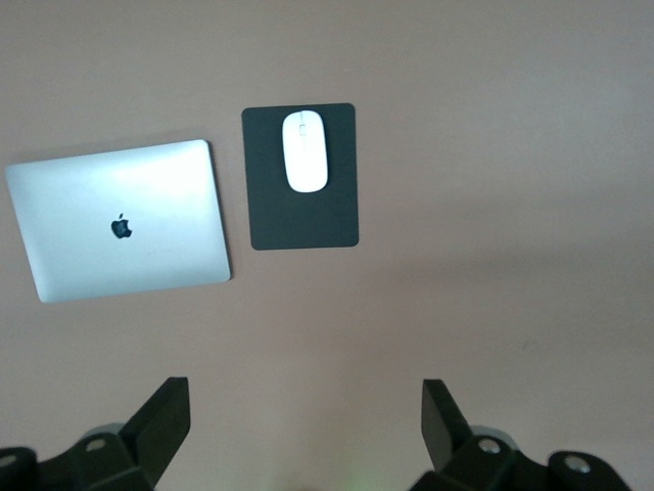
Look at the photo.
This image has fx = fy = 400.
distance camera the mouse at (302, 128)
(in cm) 55.2 centimetres
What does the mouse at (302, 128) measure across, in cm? 5.8 centimetres
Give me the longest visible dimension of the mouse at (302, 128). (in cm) 11.4 centimetres
